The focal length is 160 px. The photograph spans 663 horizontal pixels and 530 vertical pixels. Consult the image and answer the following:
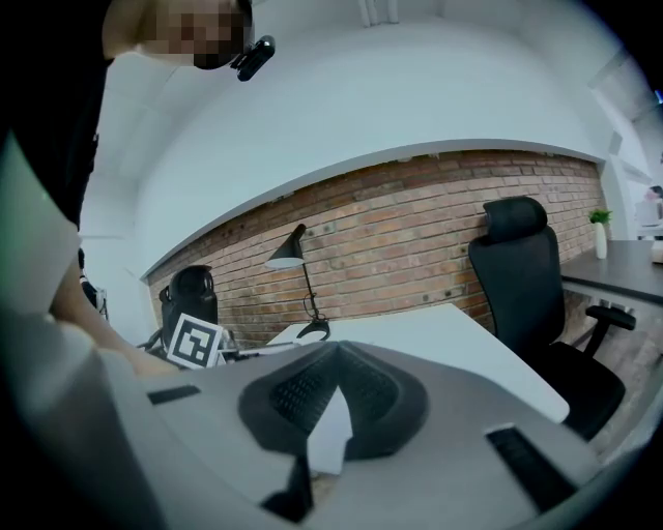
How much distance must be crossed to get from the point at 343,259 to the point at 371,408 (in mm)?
692

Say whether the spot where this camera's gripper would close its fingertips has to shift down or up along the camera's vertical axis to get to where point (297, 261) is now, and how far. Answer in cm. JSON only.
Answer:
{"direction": "up", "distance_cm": 6.6}

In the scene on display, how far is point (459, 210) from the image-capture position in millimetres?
599

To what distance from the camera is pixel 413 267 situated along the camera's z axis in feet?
2.204

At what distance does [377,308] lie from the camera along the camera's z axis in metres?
0.725

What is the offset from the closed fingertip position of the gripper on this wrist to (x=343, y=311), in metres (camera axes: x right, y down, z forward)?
(0.044, 0.181, 0.662)

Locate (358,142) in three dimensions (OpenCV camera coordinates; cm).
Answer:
(9.6, -51.3, 55.4)

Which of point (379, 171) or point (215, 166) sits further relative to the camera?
point (215, 166)

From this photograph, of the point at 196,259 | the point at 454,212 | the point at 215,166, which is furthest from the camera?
the point at 196,259

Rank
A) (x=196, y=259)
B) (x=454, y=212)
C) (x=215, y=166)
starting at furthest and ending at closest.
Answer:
(x=196, y=259) → (x=215, y=166) → (x=454, y=212)

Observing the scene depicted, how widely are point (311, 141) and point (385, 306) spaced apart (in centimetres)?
85.1

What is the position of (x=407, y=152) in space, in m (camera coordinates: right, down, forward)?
(0.309, -0.486, 0.558)

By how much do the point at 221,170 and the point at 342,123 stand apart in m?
0.759

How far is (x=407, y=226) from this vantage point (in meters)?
0.667

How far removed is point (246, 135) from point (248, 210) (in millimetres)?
467

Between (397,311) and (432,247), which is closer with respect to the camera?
(432,247)

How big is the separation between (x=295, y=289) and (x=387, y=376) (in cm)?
80.6

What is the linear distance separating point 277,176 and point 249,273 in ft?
1.968

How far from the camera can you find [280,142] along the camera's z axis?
2.103 ft

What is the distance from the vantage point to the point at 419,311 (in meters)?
0.646

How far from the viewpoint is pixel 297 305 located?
2.729 feet

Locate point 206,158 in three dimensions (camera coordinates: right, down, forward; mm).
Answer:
(-907, -744, 786)

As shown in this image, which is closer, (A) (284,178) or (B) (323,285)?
(A) (284,178)

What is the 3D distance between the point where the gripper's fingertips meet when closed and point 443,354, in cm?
42.5

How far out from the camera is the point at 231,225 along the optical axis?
92.6 cm

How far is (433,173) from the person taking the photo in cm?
61.4

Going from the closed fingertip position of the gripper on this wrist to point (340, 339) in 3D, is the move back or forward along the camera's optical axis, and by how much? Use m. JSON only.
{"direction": "forward", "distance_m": 0.478}
